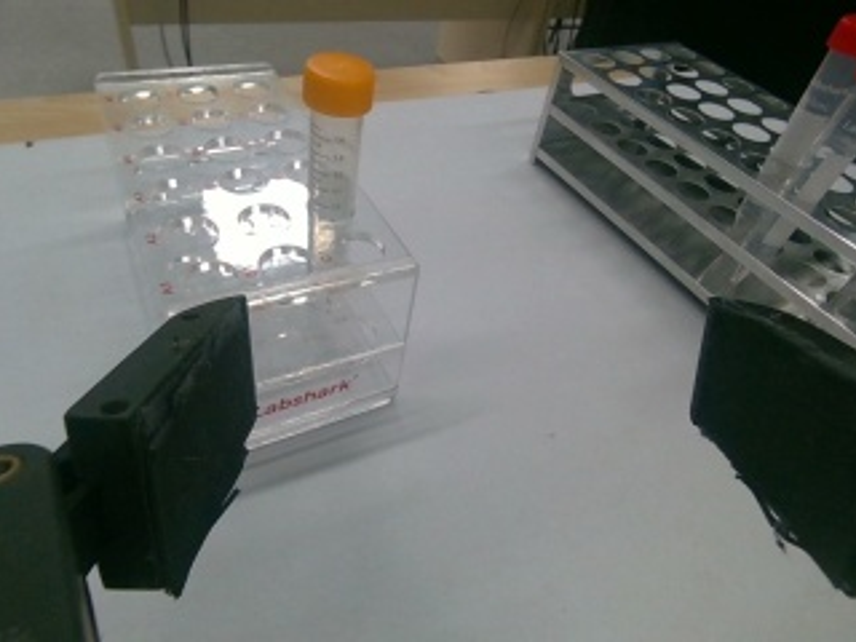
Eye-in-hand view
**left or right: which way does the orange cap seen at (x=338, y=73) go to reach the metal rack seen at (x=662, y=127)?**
right

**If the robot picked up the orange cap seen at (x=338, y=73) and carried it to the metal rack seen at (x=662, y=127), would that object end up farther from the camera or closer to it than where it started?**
farther

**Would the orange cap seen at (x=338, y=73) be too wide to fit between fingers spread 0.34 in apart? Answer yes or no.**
Yes.

